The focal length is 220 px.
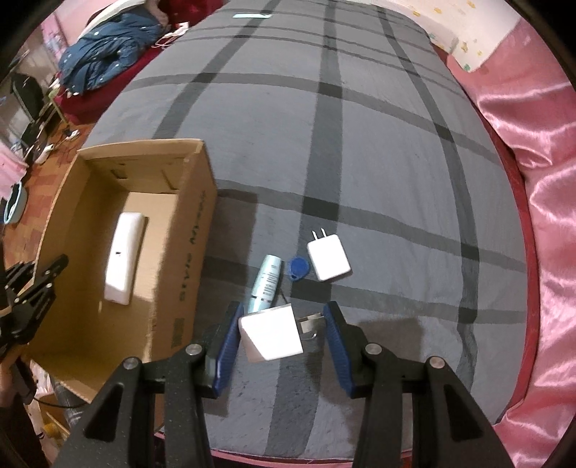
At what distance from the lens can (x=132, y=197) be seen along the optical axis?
293mm

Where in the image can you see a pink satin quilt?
(532, 201)

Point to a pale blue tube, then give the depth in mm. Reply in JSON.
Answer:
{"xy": [264, 282], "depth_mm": 263}

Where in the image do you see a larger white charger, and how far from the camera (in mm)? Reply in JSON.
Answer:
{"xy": [328, 257], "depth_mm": 274}

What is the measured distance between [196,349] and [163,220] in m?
0.268

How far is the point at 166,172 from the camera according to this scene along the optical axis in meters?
0.251

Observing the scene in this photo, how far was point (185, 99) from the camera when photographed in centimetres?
35.7

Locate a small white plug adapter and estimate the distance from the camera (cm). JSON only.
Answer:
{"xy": [270, 333], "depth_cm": 10.4}

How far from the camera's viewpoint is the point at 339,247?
0.277 m

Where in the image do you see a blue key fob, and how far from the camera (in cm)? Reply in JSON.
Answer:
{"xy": [298, 268], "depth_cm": 28.5}

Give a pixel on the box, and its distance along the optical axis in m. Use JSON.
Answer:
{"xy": [180, 259], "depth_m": 0.197}

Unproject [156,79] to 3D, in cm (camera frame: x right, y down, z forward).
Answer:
(-33.6, -45.0, 37.8)

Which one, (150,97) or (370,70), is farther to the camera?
(370,70)

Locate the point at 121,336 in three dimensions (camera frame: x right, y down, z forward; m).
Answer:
(-0.233, 0.124, 0.238)

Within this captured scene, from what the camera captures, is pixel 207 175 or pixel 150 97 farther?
pixel 150 97

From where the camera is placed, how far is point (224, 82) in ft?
1.244

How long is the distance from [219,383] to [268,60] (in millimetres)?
644

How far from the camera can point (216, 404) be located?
0.223 m

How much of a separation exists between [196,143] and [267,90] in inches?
11.26

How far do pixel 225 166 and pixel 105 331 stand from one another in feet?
1.044

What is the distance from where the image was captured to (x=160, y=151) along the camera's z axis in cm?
21.0

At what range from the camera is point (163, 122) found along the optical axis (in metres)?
0.336

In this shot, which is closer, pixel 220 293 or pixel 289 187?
pixel 220 293
